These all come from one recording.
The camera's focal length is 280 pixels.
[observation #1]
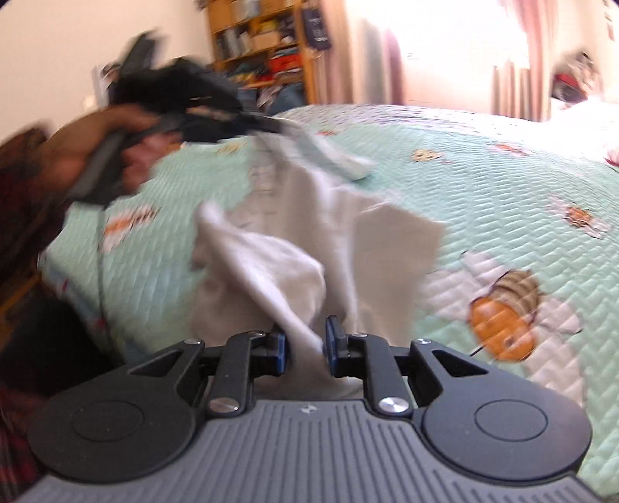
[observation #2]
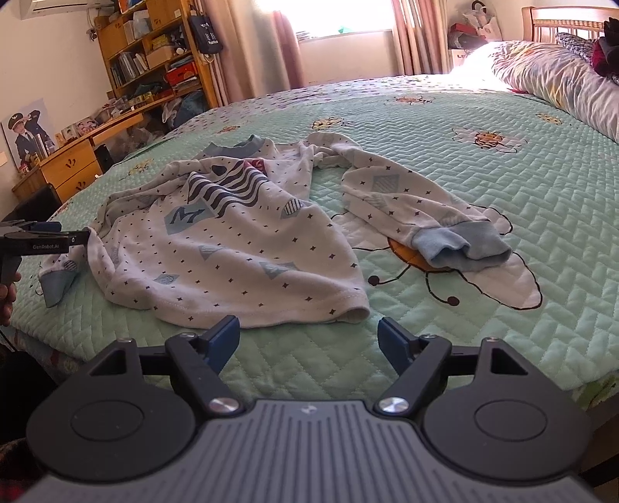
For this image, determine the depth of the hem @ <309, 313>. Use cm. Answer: 18.7 cm
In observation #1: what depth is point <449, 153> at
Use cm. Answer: 59.2 cm
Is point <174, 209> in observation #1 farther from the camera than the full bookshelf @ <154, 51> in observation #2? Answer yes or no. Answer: No
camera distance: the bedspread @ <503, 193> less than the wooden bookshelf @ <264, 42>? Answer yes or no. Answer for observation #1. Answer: Yes
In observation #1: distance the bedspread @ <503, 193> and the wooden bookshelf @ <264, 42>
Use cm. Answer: 250.7 cm
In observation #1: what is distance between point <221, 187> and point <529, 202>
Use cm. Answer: 56.2 cm
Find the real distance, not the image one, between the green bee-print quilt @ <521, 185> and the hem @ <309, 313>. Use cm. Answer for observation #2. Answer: 27.6 cm
